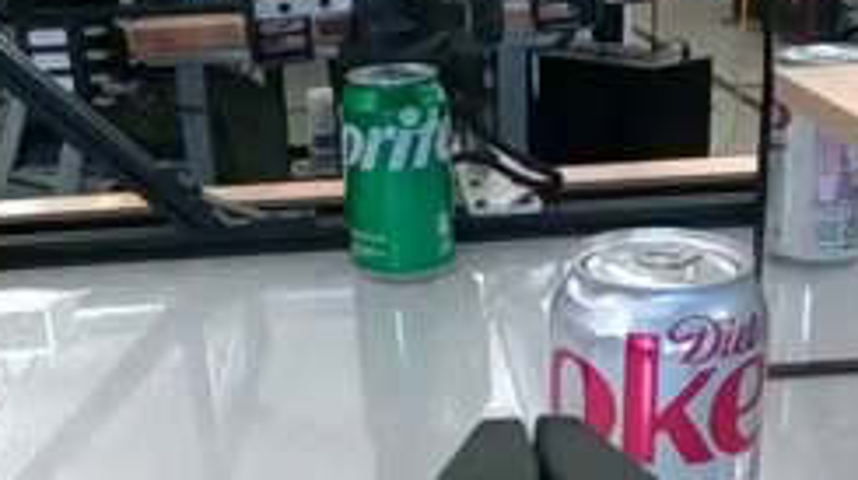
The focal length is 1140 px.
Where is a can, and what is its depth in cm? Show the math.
Position in the image: (660, 383)
Edge pixels: (548, 385), (765, 385)
Apparent span = 765 - 548 = 217 px
True span ≈ 6.5 cm
Depth = focal length · true span / apparent span = 1140 · 6.5 / 217 = 34.1 cm
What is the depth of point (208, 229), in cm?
76.9
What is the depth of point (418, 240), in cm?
69.1
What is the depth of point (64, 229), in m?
0.802
